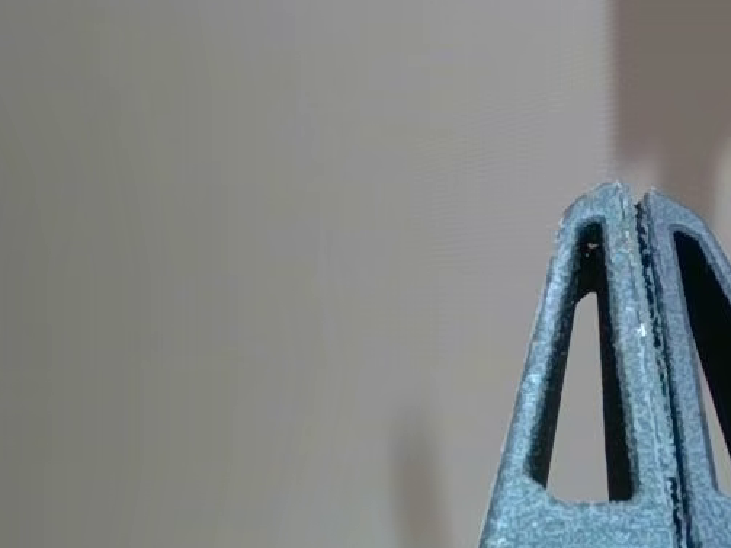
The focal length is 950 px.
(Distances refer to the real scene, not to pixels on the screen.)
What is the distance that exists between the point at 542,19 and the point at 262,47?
0.118 metres

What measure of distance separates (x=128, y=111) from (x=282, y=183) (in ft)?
0.231

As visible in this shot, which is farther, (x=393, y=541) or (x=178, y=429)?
(x=393, y=541)

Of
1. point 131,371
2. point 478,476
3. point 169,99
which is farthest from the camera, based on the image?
point 478,476

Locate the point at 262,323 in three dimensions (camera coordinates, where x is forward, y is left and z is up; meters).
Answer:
(0.484, 0.049, -0.024)

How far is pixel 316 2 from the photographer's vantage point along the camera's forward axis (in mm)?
386

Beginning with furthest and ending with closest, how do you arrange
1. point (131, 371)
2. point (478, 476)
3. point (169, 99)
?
point (478, 476), point (131, 371), point (169, 99)

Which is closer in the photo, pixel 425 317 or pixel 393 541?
pixel 425 317

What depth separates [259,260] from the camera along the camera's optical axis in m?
0.460

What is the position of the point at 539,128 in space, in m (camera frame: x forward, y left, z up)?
(0.436, -0.081, 0.068)

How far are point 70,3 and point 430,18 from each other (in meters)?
0.137

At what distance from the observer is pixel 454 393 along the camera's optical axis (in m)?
0.534

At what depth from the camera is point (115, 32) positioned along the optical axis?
0.386m

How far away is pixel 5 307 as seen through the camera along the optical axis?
457 millimetres

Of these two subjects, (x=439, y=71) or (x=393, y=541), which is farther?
(x=393, y=541)

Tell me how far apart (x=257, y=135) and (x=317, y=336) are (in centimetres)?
11.9

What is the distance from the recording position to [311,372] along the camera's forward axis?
0.507 meters

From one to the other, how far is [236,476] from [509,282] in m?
0.187

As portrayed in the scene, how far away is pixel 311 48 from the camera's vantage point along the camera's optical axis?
398 mm

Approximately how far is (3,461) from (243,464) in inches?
4.56

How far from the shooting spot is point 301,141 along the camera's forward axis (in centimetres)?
42.4

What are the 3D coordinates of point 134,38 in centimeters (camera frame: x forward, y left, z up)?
(38.8, 8.8, 9.2)

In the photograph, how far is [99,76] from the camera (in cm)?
39.6
